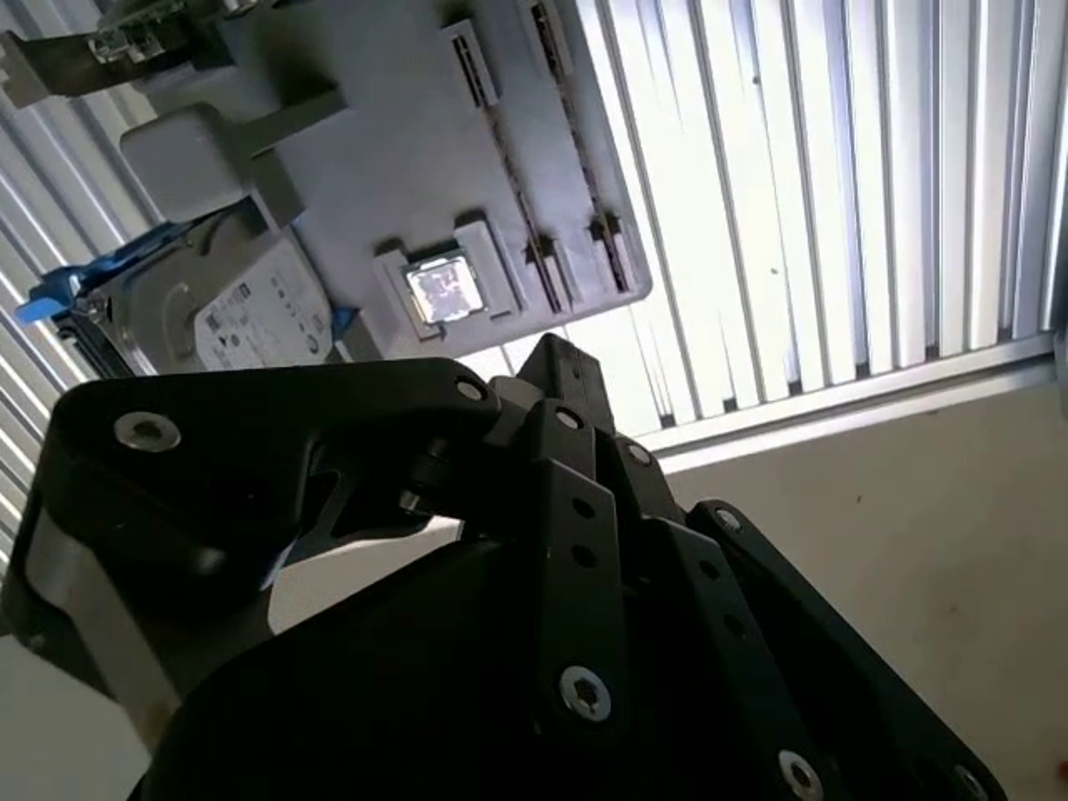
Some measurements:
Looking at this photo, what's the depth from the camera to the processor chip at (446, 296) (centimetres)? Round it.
~35 cm

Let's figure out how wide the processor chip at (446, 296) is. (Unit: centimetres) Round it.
~4 cm

